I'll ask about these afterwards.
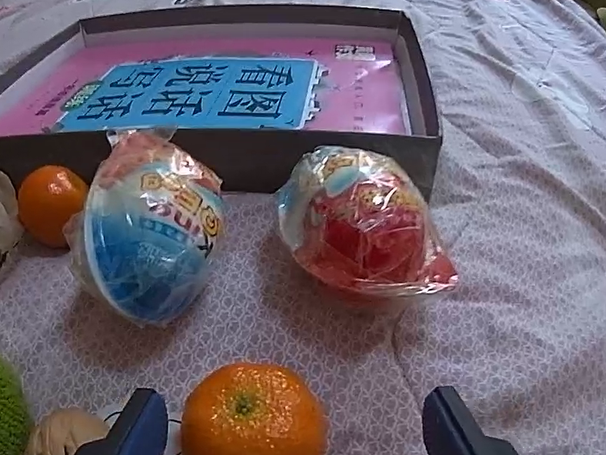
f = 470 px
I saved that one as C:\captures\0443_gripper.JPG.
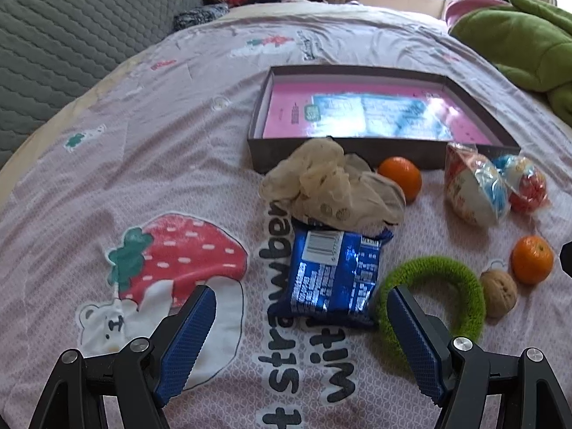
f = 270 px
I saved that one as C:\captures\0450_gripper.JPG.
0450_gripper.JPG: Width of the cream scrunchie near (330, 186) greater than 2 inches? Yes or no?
Yes

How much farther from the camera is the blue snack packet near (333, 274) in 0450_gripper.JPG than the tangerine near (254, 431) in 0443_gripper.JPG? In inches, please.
1.5 inches

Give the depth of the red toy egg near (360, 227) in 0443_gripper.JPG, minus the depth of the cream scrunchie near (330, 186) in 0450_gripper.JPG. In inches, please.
-1.1 inches

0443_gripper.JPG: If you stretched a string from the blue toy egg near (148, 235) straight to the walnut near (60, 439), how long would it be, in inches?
2.6 inches

